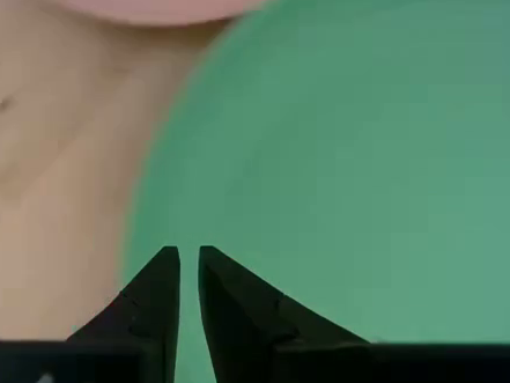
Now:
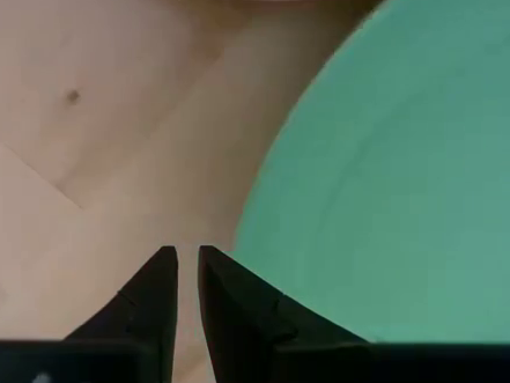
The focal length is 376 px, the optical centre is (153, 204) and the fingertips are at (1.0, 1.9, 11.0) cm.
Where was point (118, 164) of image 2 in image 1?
[41, 167]
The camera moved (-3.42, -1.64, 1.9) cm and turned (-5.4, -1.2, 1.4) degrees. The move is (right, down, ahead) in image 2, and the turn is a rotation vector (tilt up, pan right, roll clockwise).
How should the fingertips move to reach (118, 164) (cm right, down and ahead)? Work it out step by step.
In image 1: (41, 167)
Lens distortion: small
Corrected for the turn = (41, 167) rotated by (5.4, 1.2, -1.4) degrees = (47, 134)
Shift in x = 47 - 118 = -71 px
Pixels from centre = 47 - 153 = -106 px
Depth = (focal length * move right - pixels from centre * move ahead) / shift = (376 * (-3.42) - (-106) * 1.9) / (-71) = (-1285.92 - (-201.4)) / (-71) = -1084.52 / (-71) = 15.3 cm
Right of the camera = (x - centre x) * depth / focal length = (118 - 153) * 15.3 / 376 = -1.4 cm
Down from the camera = (y - centre y) * depth / focal length = (164 - 204) * 15.3 / 376 = -1.6 cm
From the fingertips = (right, down, depth) - fingertips = (-1.4, -1.6, 15.3) - (1.0, 1.9, 11.0) = (-2.4, -3.5, 4.3) cm
Between the fingers? no
